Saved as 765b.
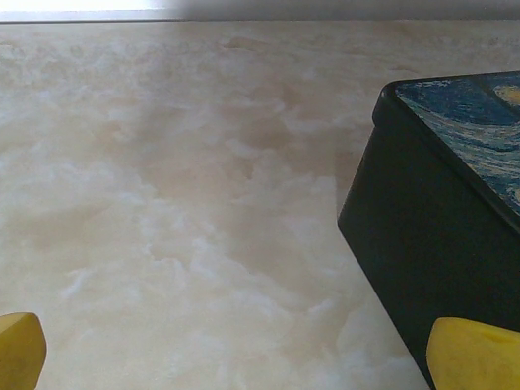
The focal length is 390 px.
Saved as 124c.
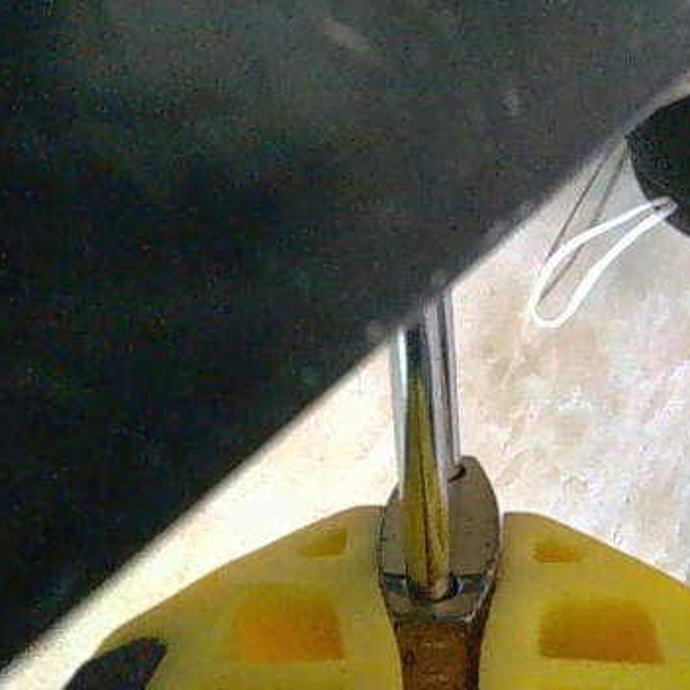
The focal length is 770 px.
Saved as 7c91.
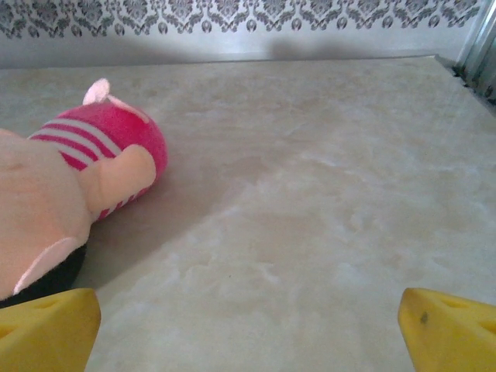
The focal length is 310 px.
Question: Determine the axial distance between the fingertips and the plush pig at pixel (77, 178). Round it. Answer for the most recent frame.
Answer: 3 inches

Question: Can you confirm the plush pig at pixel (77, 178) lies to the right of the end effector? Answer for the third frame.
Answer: No

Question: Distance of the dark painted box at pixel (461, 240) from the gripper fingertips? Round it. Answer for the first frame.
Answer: 4 inches

